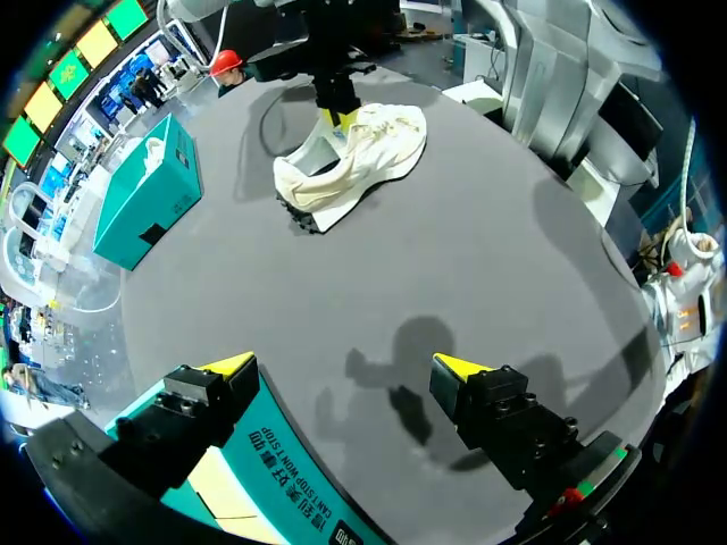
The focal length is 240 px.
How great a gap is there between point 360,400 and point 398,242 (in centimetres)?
21.2

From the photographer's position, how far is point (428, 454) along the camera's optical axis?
8.73 inches

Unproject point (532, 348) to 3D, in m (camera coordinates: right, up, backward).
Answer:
(0.230, -0.100, -0.240)

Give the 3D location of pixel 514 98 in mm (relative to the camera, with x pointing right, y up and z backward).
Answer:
(514, 564, -495)

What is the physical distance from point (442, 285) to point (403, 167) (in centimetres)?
19.1

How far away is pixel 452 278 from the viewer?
0.960 feet

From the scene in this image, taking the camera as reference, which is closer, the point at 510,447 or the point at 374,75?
the point at 510,447

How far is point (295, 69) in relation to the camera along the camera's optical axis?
157 mm

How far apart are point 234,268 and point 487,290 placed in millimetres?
379

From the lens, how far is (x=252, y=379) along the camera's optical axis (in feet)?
0.318

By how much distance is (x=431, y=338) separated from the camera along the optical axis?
0.273 meters

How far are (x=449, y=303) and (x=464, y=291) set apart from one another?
2.6cm

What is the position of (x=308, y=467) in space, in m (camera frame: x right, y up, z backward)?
(-0.057, -0.237, -0.216)

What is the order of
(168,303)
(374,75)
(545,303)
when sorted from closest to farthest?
1. (545,303)
2. (168,303)
3. (374,75)

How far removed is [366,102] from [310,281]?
1.418 feet

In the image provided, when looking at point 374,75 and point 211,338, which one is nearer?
point 211,338

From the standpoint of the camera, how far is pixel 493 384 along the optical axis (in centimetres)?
6.6

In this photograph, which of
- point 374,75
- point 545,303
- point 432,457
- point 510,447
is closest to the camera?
point 510,447

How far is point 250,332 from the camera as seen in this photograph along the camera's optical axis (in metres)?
0.316

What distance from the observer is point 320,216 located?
0.338 m

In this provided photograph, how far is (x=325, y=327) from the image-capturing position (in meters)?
0.301

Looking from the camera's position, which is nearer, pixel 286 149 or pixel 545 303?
pixel 545 303

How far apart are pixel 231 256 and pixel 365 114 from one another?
0.313m
